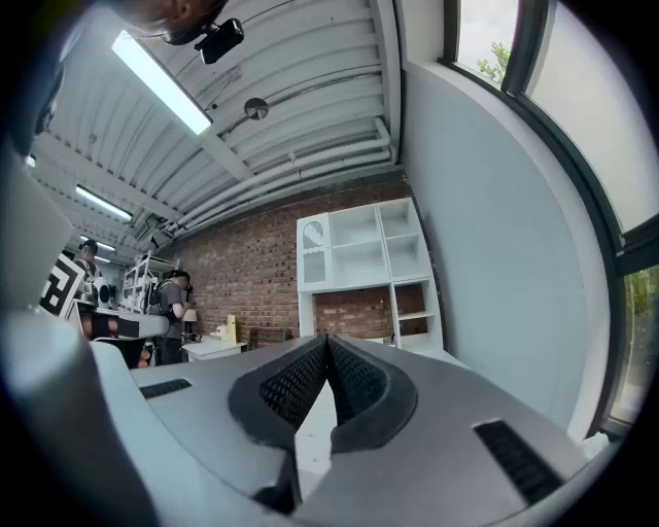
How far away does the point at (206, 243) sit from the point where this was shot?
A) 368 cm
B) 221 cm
B)

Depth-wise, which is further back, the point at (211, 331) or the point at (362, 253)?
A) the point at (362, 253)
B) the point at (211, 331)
B)

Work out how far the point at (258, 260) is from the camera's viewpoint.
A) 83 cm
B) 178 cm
B)

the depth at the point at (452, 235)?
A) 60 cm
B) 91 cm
B)

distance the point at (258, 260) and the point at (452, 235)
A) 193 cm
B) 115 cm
A)

